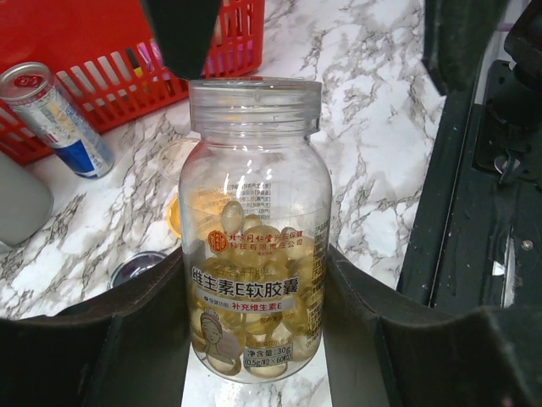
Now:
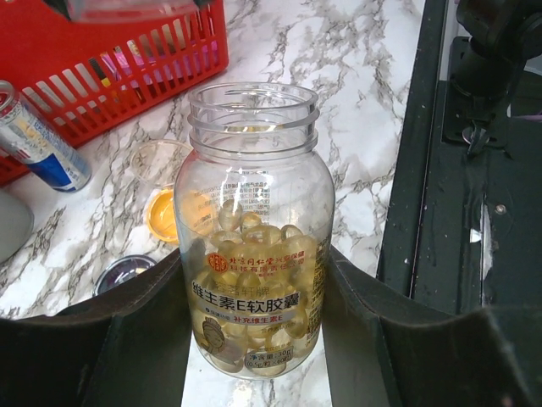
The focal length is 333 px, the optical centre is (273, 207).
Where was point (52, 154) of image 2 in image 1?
[80, 141]
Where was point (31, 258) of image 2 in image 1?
[48, 241]
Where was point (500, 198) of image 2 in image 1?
[528, 233]
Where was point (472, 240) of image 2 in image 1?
[494, 273]
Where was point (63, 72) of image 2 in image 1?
[99, 59]
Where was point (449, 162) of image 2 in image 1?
[477, 189]
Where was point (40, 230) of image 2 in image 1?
[59, 214]
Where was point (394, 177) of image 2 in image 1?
[420, 199]
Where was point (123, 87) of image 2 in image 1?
[154, 78]
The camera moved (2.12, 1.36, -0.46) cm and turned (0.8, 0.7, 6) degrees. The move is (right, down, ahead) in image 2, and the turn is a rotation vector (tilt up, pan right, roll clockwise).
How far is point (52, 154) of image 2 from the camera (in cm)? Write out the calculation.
In image 1: (80, 141)
Lens distortion: small
Corrected for the turn = (80, 141) rotated by (-0.8, -0.7, -6) degrees = (69, 166)
Shift in x = 69 − 52 = 17 px
Pixels from centre = 69 − 273 = -204 px
Depth = (focal length × move right − pixels from centre × move ahead) ÷ shift = (333 × 2.12 − (-204) × (-0.46)) ÷ 17 = (705.96 − 93.84) ÷ 17 = 612.12 ÷ 17 = 36.0 cm
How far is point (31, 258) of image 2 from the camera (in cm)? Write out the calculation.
In image 1: (48, 241)
Lens distortion: small
Corrected for the turn = (48, 241) rotated by (-0.8, -0.7, -6) degrees = (47, 270)
Shift in x = 47 − 31 = 16 px
Pixels from centre = 47 − 273 = -226 px
Depth = (focal length × move right − pixels from centre × move ahead) ÷ shift = (333 × 2.12 − (-226) × (-0.46)) ÷ 16 = (705.96 − 103.96) ÷ 16 = 602 ÷ 16 = 37.6 cm
